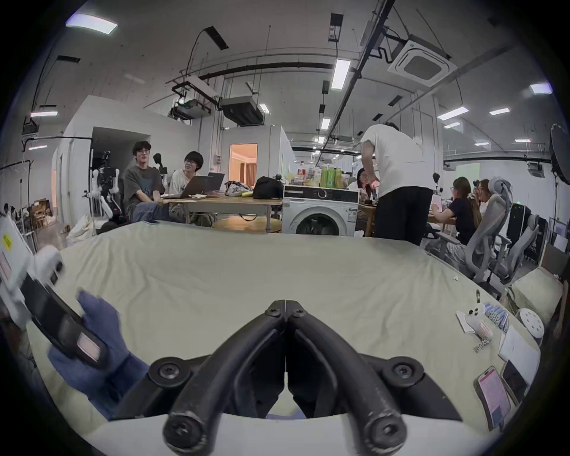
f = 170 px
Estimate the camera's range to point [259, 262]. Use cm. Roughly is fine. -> 58 centimeters
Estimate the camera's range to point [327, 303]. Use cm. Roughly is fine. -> 38 centimeters
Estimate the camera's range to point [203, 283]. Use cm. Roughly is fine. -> 42 centimeters
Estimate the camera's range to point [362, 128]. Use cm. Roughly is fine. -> 694 centimeters
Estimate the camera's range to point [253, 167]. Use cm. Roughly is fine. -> 634 centimeters
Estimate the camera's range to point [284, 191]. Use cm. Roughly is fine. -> 125 centimeters
